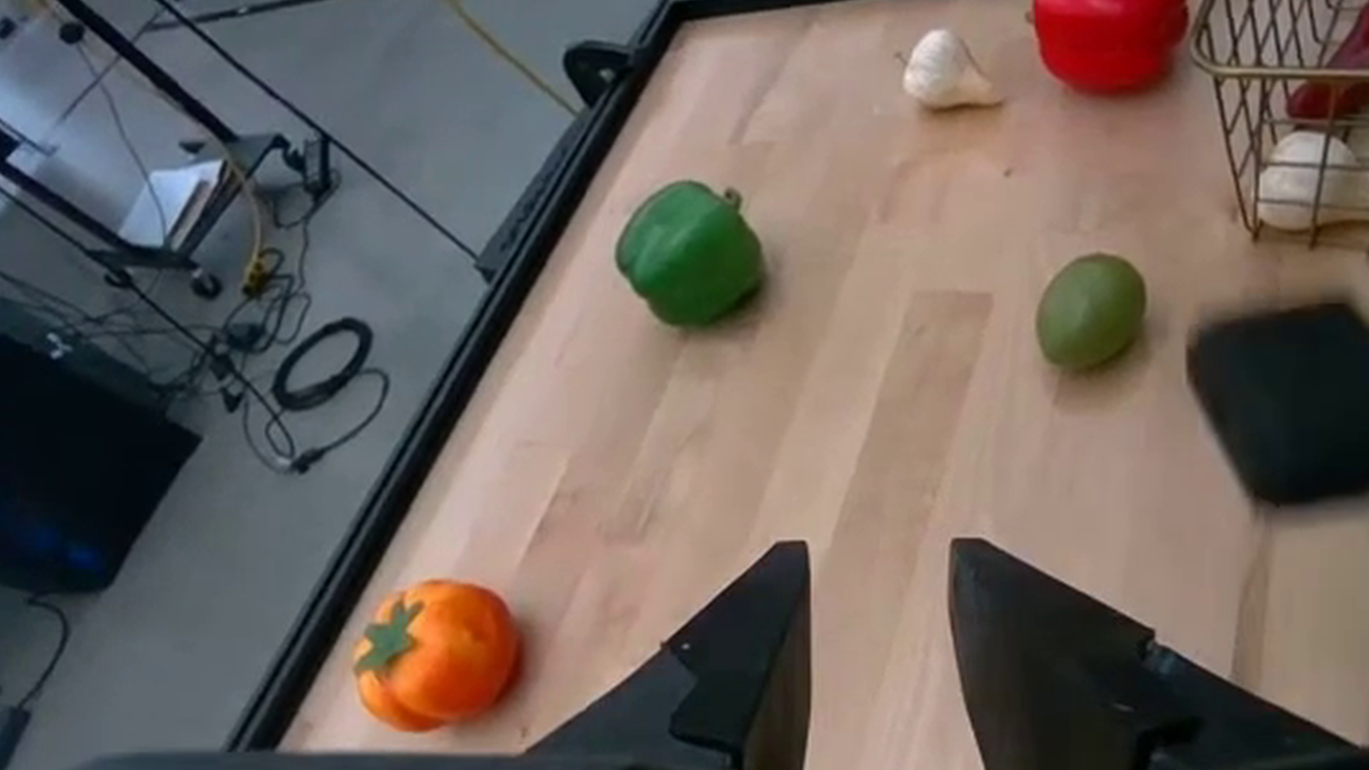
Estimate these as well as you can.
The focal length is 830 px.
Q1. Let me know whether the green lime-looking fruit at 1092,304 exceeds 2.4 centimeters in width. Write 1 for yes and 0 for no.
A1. 1

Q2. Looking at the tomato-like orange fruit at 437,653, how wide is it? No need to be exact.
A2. 8 centimeters

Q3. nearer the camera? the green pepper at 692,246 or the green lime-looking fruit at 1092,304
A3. The green lime-looking fruit

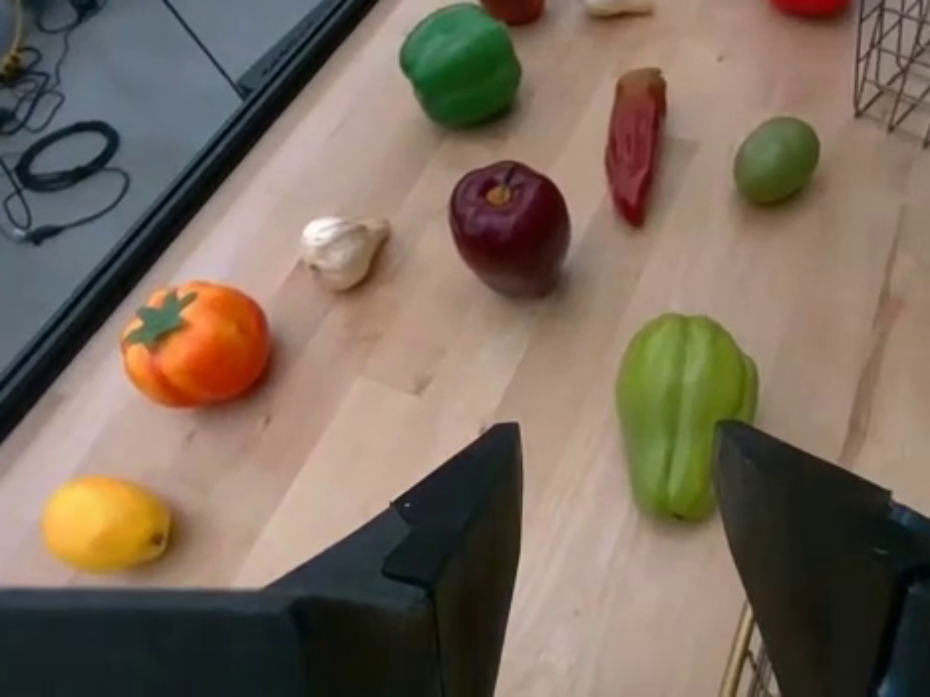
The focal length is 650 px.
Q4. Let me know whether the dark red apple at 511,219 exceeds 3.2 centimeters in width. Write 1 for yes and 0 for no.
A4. 1

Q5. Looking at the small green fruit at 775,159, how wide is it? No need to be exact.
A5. 6 centimeters

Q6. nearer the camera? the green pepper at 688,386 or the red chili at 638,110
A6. The green pepper

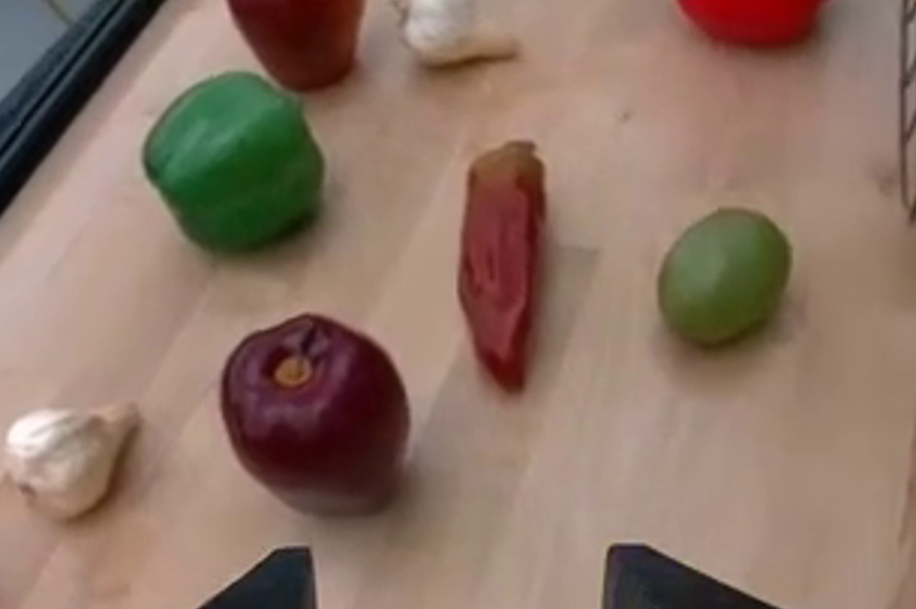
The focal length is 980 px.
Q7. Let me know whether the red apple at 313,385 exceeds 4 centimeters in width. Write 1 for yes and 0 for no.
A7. 1

